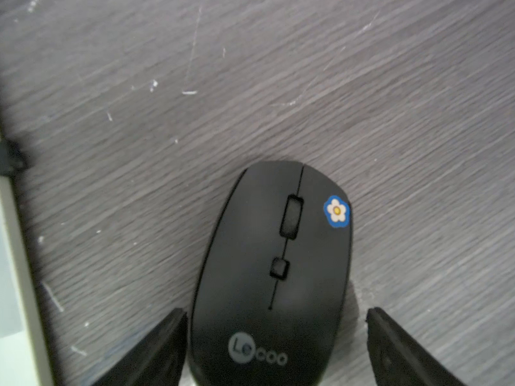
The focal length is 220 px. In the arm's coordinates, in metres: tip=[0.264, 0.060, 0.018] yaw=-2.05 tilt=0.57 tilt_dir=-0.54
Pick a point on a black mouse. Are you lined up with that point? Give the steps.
Black mouse: at (271, 267)
Where the gripper would land: (282, 318)
Gap right in the picture ~ -0.006 m
Gap up in the picture ~ 0.024 m
Picture right, in the arm's axes = (cos(yaw), sin(yaw)) = (cos(-2.05), sin(-2.05)) = (-0.461, -0.887)
Picture up, in the arm's axes = (-sin(yaw), cos(yaw)) = (0.887, -0.461)
Move = gap right * picture right + gap up * picture up = -0.006 * (-0.461, -0.887) + 0.024 * (0.887, -0.461) = (0.024, -0.006) m
New position = tip + move = (0.264, 0.060) + (0.024, -0.006) = (0.288, 0.054) m
Length of the move = sqrt(0.024**2 + (-0.006)**2) = 0.025 m
Lined up (within 0.02 m)? 0.025 >= 0.02, so no
